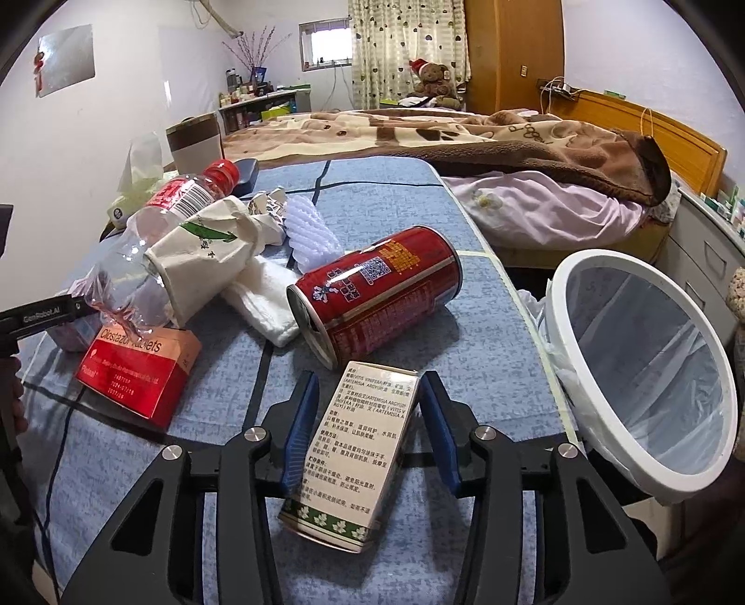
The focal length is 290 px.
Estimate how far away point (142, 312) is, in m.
0.123
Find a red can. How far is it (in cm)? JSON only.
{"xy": [377, 289], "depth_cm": 12.9}
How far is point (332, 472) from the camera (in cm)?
8.4
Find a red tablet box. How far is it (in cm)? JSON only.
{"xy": [140, 373], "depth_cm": 12.6}
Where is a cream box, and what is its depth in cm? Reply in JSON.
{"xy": [359, 452], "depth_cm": 8.9}
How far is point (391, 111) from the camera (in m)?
1.373
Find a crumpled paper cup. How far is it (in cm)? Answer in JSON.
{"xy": [205, 261], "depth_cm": 13.9}
